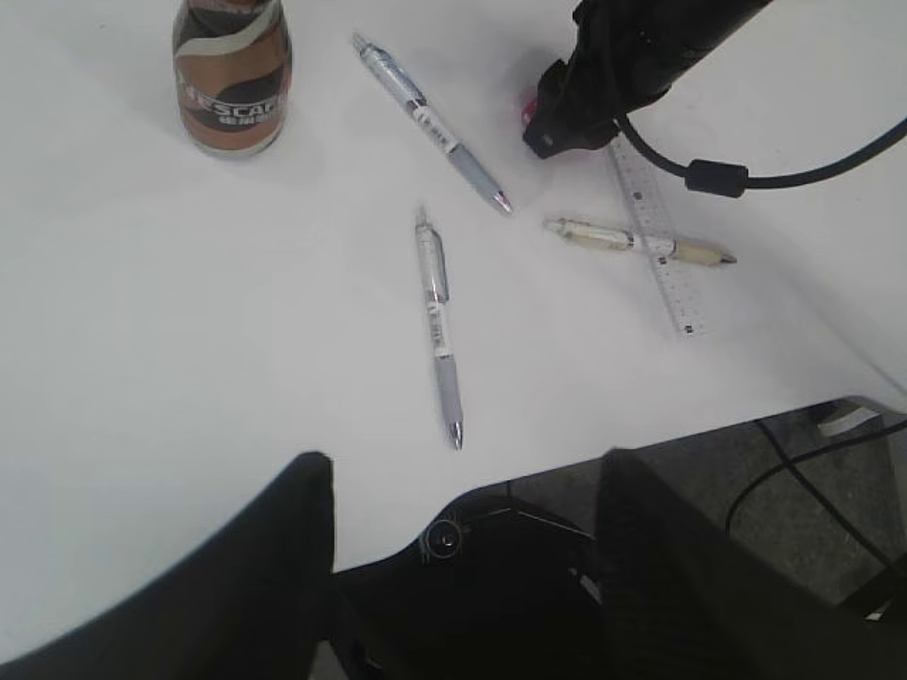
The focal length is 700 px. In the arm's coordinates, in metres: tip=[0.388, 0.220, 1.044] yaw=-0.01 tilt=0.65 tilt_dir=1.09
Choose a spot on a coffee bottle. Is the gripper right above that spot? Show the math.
Coffee bottle: at (231, 43)
Going straight down, the gripper lands at: (295, 471)
Error right in the picture: about -0.047 m
Error up in the picture: about 0.186 m
Picture right, in the arm's axes = (cos(yaw), sin(yaw)) = (cos(-0.01), sin(-0.01)) = (1.000, -0.010)
Picture up, in the arm's axes = (-sin(yaw), cos(yaw)) = (0.010, 1.000)
Move = error right * picture right + error up * picture up = -0.047 * (1.000, -0.010) + 0.186 * (0.010, 1.000) = (-0.045, 0.186) m
Target = tip + move = (0.388, 0.220) + (-0.045, 0.186) = (0.343, 0.406) m
Distance to move = sqrt((-0.045)^2 + 0.186^2) = 0.191 m
Lined up (within 0.02 m)? 0.191 >= 0.02, so no
